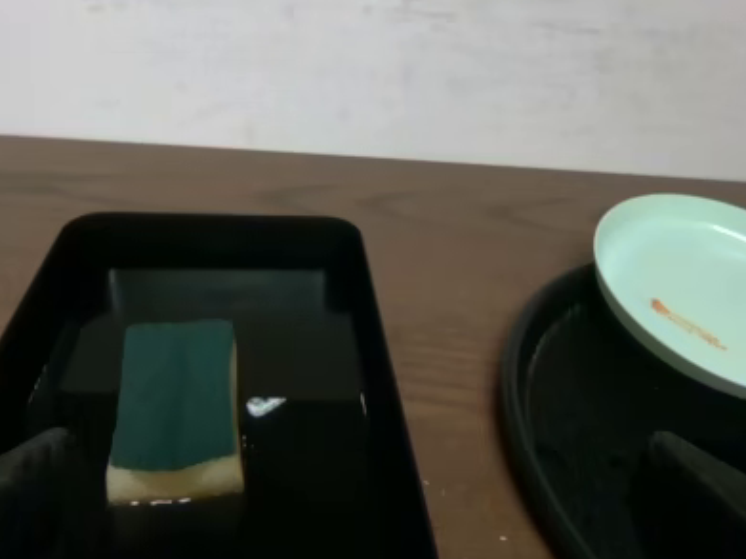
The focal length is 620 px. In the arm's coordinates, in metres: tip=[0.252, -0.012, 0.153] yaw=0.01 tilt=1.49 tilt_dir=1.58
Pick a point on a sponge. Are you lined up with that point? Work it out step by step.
Sponge: pixel (174, 453)
Spot straight below the gripper: below the image
Gap right in the image ≈ -0.066 m
Gap up in the image ≈ 0.120 m
Image right, in the arm's axes = (cos(yaw), sin(yaw)) = (cos(0.01), sin(0.01)) = (1.000, 0.010)
Image up, in the arm's axes = (-sin(yaw), cos(yaw)) = (-0.010, 1.000)
Move = gap right · image right + gap up · image up = -0.066 · (1.000, 0.010) + 0.120 · (-0.010, 1.000) = (-0.067, 0.119) m
Target = tip + move = (0.252, -0.012) + (-0.067, 0.119) = (0.185, 0.107) m
Length of the move = √((-0.067)² + 0.119²) = 0.137 m
Lined up (within 0.02 m)? 0.137 ≥ 0.02, so no
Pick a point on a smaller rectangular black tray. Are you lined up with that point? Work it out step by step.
Smaller rectangular black tray: pixel (331, 527)
Spot straight below the gripper: below the image
Gap right in the image ≈ 0.004 m
Gap up in the image ≈ 0.103 m
Image right, in the arm's axes = (cos(yaw), sin(yaw)) = (cos(0.01), sin(0.01)) = (1.000, 0.010)
Image up, in the arm's axes = (-sin(yaw), cos(yaw)) = (-0.010, 1.000)
Move = gap right · image right + gap up · image up = 0.004 · (1.000, 0.010) + 0.103 · (-0.010, 1.000) = (0.003, 0.103) m
Target = tip + move = (0.252, -0.012) + (0.003, 0.103) = (0.255, 0.091) m
Length of the move = √(0.003² + 0.103²) = 0.103 m
Lined up (within 0.02 m)? 0.103 ≥ 0.02, so no
